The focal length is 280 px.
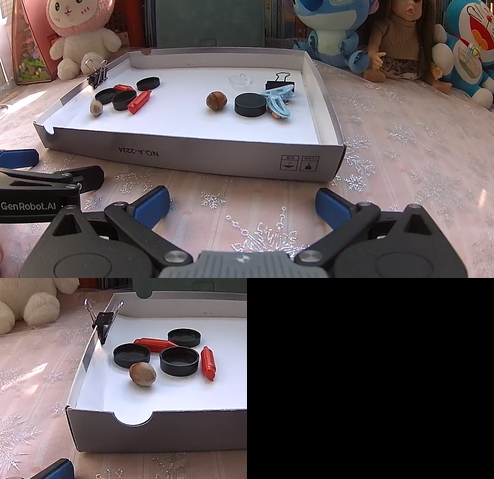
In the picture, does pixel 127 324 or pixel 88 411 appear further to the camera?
pixel 127 324

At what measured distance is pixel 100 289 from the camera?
478 mm

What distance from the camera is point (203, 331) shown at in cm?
29.8

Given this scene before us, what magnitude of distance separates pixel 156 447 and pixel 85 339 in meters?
0.18

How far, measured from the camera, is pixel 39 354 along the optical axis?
0.28 metres

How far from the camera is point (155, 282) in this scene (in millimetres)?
400

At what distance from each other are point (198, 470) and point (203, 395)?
2.73 inches

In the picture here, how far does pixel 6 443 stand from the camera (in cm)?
17.7

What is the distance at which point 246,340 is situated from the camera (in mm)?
275

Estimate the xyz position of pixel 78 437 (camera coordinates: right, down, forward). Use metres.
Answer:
(-0.027, 0.034, 0.158)

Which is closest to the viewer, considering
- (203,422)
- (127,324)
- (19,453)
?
(203,422)

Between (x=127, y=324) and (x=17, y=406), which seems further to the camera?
(x=127, y=324)

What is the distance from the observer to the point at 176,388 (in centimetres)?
21.2

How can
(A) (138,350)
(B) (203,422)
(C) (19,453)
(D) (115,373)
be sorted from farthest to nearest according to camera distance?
(A) (138,350) → (D) (115,373) → (C) (19,453) → (B) (203,422)

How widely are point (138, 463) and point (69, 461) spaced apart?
41mm

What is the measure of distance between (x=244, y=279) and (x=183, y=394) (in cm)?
28.5

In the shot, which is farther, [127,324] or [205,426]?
[127,324]

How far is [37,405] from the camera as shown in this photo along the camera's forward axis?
211mm

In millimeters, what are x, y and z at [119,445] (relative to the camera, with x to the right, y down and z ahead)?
(-3, 38, 158)

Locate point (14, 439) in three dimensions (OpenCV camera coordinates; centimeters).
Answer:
(-7.8, 4.1, 18.1)

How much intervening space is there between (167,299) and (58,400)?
19.5cm

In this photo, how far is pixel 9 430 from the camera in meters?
0.19

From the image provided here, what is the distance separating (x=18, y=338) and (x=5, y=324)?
0.04m
